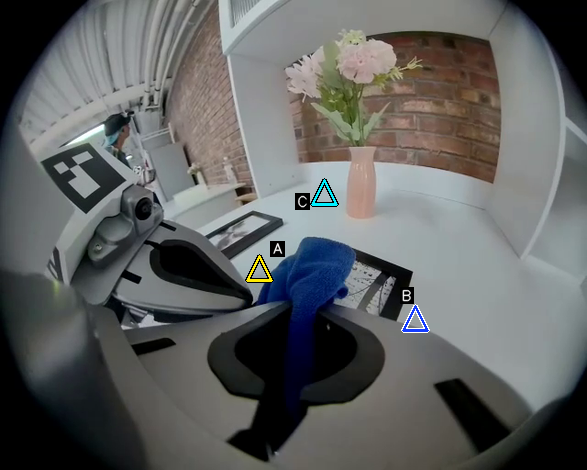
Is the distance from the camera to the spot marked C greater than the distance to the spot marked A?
yep

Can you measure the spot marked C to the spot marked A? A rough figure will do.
~33 cm

